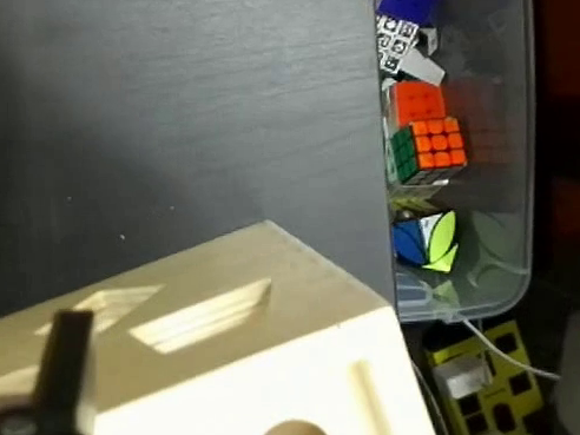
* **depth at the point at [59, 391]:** 12.2 cm
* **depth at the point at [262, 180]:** 32.9 cm
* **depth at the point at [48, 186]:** 31.0 cm
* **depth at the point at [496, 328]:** 115.5 cm
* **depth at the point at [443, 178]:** 99.4 cm
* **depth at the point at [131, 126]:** 31.5 cm
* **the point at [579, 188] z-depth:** 119.9 cm
